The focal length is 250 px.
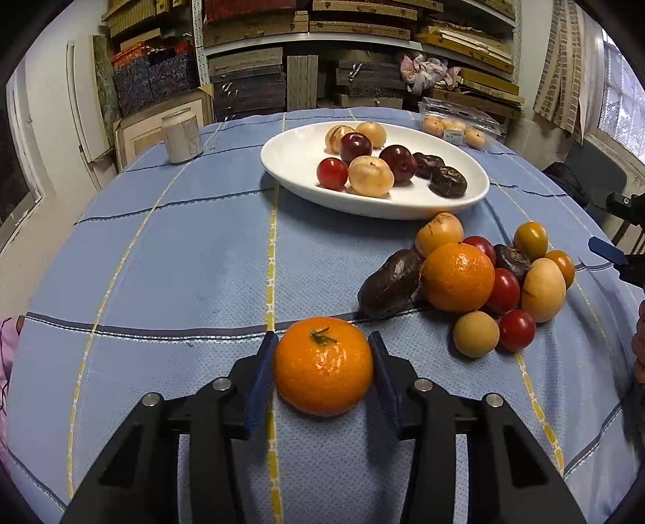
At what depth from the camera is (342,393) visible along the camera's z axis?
9.2 centimetres

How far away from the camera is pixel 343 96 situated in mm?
1076

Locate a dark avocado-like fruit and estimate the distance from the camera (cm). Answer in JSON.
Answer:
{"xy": [389, 282], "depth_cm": 12.4}

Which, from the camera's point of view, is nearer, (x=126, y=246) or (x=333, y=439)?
(x=333, y=439)

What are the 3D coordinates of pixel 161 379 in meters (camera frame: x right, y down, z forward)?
(-0.098, 0.064, 0.117)

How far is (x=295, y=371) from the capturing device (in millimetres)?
95

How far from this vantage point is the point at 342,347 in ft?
0.323

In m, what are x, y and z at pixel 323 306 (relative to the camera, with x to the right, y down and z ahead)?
(0.000, 0.020, 0.154)

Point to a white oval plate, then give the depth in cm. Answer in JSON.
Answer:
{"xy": [298, 161], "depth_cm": 27.7}

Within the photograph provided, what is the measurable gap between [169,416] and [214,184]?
277 millimetres

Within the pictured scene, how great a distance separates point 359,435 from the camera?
103 millimetres

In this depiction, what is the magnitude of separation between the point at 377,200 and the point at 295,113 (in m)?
0.491

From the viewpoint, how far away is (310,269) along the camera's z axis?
6.87 inches

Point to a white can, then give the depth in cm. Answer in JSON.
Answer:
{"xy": [181, 135], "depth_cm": 30.6}

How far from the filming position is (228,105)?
3.389ft

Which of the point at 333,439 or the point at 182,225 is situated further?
the point at 182,225

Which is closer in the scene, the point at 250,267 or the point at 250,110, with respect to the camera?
the point at 250,267

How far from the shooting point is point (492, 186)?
0.277 metres

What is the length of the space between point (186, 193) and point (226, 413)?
27.9 cm

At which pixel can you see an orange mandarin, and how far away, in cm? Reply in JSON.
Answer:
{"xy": [323, 377], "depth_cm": 9.2}

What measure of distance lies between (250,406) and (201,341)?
84 mm
